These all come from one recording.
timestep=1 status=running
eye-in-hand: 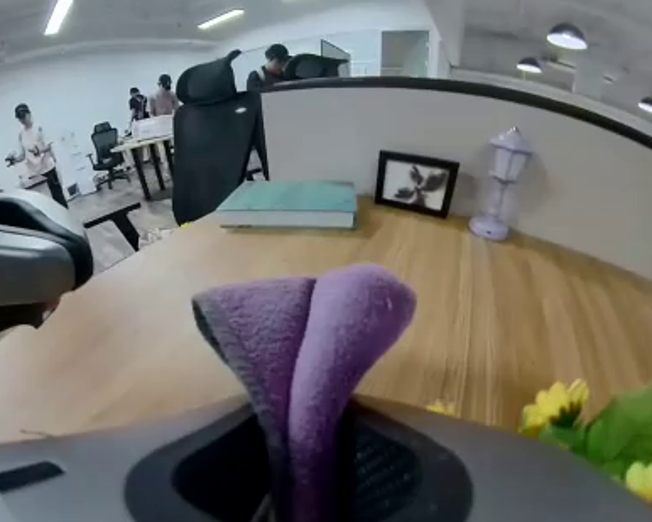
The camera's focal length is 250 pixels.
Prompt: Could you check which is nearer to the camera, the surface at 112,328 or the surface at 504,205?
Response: surface at 112,328

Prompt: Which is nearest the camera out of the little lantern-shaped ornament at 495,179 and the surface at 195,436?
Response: surface at 195,436

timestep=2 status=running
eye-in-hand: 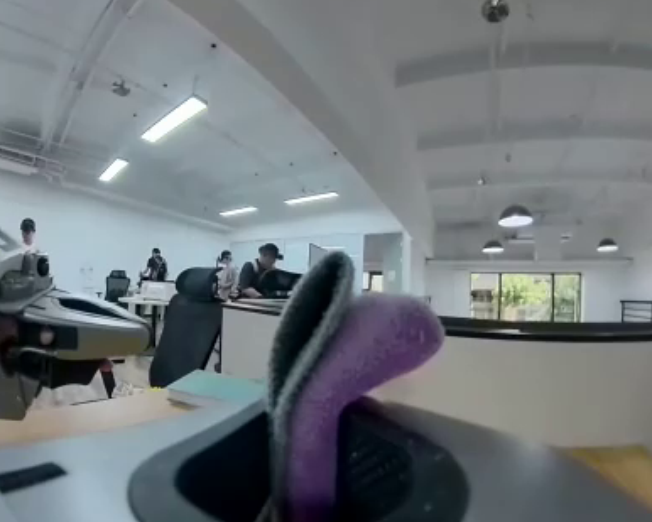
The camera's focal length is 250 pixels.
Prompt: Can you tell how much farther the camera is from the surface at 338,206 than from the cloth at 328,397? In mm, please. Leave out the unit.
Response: 5410

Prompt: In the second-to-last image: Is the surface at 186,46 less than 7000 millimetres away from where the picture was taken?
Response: Yes

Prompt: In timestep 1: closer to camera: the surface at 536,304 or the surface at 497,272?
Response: surface at 536,304

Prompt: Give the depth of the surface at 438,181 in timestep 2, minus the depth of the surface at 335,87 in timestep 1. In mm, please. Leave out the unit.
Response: 4274

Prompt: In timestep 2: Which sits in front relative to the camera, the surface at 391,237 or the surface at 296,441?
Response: surface at 296,441

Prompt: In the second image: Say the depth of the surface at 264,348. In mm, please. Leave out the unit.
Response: 740

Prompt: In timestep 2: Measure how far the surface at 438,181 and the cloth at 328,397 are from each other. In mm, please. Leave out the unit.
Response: 5407

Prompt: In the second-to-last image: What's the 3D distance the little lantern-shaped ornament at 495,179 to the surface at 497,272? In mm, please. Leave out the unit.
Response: 168

